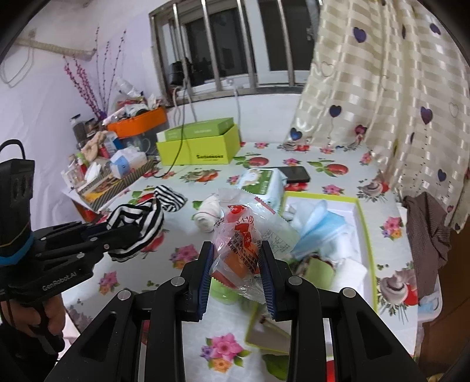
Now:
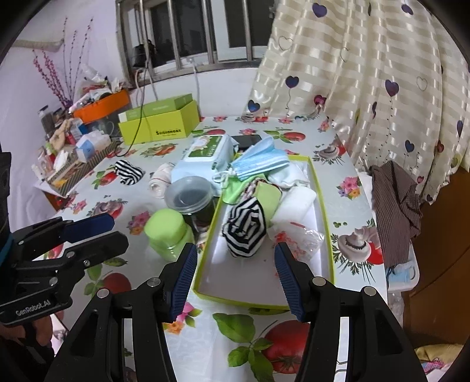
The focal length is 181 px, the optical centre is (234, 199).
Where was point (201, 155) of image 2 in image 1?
[254, 192]
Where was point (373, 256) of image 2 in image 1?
[409, 298]
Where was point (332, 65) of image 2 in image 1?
[373, 93]
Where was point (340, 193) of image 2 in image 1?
[384, 233]
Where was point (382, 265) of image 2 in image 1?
[416, 306]
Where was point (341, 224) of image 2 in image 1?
[384, 266]
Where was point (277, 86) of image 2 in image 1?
[320, 115]
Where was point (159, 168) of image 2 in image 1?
[207, 201]
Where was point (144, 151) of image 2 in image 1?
[184, 175]
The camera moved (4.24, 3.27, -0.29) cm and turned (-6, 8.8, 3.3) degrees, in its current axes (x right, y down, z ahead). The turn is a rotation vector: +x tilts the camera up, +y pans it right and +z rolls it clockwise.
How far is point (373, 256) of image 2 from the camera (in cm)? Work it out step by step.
Match in image 1: (409, 298)
Lens distortion: too large to triangulate
Estimated depth ≈ 19.3 cm
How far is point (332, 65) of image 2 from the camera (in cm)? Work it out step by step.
Match in image 1: (373, 93)
Lens distortion: too large to triangulate
Estimated depth ≈ 37.1 cm
